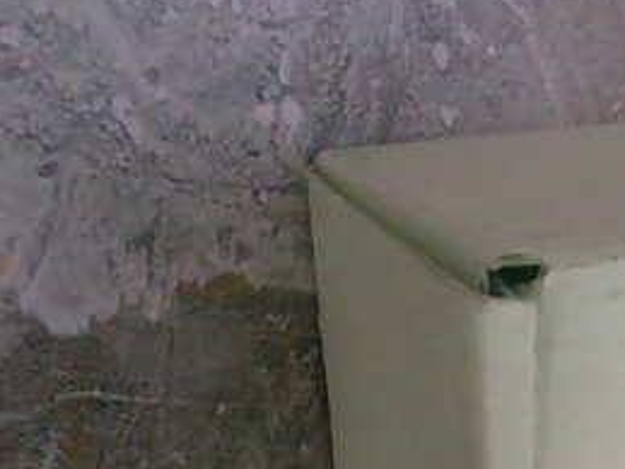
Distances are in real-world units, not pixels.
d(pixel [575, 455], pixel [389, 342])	2 centimetres
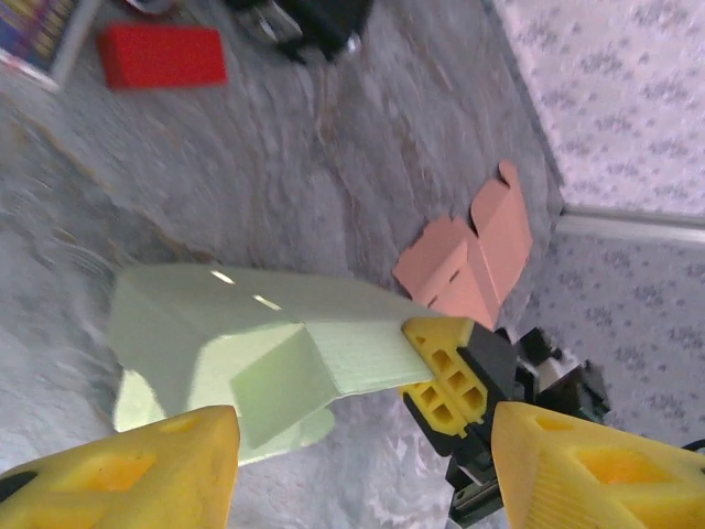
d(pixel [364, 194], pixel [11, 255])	27 centimetres
